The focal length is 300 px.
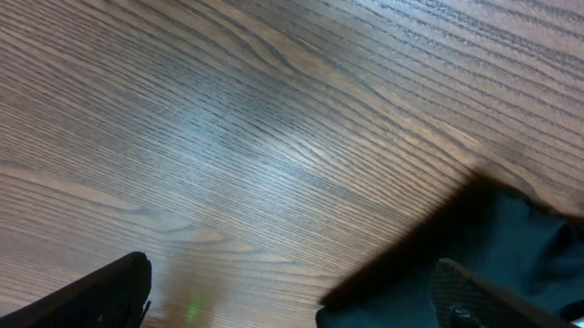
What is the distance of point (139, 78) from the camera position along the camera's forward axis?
167mm

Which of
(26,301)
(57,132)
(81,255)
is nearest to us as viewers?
(57,132)

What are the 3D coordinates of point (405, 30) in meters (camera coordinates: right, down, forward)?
(0.057, -0.068, 0.149)

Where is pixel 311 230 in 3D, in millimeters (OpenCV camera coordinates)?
(15, 53, 238)

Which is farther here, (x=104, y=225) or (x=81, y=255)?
(x=81, y=255)

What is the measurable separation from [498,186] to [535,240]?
0.051 metres

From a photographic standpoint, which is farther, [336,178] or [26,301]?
[26,301]

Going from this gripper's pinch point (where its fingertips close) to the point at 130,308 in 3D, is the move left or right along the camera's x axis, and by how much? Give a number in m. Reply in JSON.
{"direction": "left", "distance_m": 0.046}

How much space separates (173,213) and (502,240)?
0.246 metres

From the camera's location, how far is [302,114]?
0.178m

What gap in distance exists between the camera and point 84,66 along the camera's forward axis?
0.538 feet

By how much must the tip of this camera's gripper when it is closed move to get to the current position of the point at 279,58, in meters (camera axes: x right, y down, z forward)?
(-0.006, -0.091, 0.064)

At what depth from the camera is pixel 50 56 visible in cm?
16.1

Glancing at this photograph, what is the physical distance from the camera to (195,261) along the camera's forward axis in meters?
0.266

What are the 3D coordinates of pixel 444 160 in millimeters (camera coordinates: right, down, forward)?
(101, -3, 196)

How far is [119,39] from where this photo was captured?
15.5 centimetres

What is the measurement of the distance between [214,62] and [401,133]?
11.8cm

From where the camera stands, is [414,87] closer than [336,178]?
Yes

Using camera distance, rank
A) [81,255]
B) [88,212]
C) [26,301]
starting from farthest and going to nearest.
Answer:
[26,301] → [81,255] → [88,212]

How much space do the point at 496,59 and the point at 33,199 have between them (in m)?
0.326

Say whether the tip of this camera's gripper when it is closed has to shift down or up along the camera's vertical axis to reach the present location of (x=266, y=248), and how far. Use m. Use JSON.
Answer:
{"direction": "down", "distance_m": 0.037}

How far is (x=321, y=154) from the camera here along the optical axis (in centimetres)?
19.5

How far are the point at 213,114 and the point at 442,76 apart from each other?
0.437ft

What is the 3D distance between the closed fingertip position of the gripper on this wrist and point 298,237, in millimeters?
150

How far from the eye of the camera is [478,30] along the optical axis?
5.85 inches

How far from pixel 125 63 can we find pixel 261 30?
0.078 metres

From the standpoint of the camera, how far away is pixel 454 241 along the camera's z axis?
0.233 m
